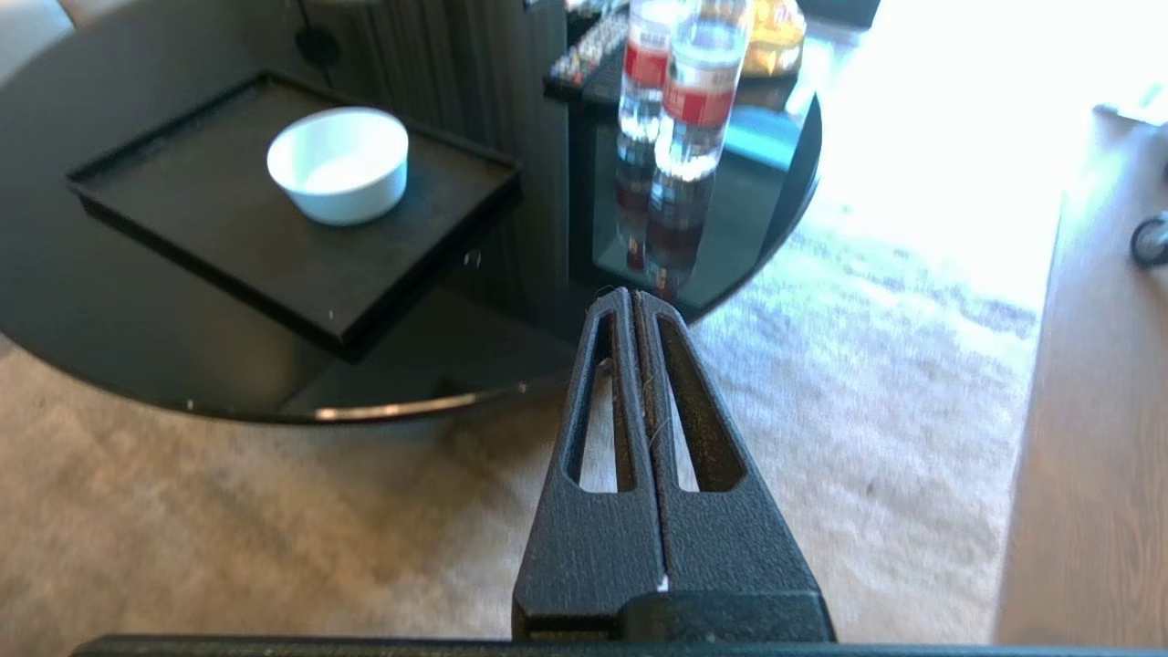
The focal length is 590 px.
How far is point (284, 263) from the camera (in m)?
0.487
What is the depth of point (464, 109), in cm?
65.2
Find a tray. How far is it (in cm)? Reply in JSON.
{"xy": [192, 192], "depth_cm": 54.2}
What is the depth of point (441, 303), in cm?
46.7
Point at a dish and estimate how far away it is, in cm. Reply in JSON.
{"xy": [338, 162], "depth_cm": 56.5}
